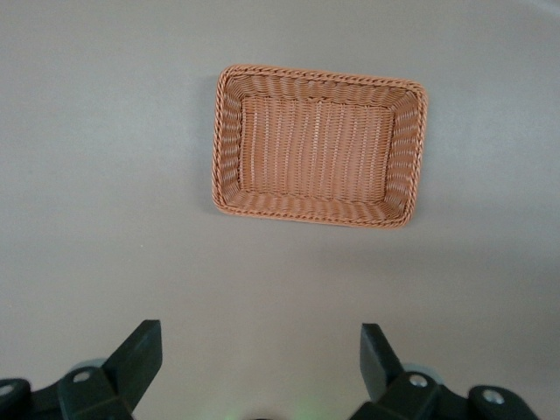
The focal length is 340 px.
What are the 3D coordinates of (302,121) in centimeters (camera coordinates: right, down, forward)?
(3.5, -16.6, 60.8)

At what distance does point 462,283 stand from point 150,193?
0.621 metres

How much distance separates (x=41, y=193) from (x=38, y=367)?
35.8 cm

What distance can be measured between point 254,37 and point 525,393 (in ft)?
2.862

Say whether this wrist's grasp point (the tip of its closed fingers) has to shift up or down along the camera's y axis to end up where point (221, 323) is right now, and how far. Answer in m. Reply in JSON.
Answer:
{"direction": "down", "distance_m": 0.154}

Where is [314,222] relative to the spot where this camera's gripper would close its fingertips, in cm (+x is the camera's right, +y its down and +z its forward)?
(6.5, -4.7, 42.0)

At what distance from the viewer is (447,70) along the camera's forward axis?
593 millimetres

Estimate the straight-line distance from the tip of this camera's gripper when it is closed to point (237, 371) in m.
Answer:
0.587

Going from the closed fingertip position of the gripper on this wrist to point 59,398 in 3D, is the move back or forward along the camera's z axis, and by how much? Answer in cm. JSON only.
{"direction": "back", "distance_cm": 6.9}

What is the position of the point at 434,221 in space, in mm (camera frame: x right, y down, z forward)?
(285, 15, 636)

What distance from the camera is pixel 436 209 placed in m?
0.632

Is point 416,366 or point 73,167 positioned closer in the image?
point 73,167

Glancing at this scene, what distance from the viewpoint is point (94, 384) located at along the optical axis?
0.101 metres

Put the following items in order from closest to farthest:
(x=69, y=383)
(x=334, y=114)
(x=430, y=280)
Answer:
1. (x=69, y=383)
2. (x=334, y=114)
3. (x=430, y=280)

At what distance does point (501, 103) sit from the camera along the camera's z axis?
60.1cm

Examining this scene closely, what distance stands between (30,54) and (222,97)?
1.185ft

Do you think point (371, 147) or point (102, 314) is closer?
point (371, 147)

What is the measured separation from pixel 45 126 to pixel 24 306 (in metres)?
0.357

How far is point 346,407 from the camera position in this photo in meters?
0.696

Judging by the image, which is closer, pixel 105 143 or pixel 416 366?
pixel 105 143

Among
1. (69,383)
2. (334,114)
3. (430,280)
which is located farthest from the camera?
(430,280)

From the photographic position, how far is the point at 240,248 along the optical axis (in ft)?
2.121

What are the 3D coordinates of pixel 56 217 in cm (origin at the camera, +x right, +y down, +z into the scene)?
(-43.0, 0.7, 63.9)

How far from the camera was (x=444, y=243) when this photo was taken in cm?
64.2

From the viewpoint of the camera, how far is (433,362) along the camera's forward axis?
0.678 metres

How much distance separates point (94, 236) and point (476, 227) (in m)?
0.725

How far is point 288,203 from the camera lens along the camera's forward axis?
0.616m
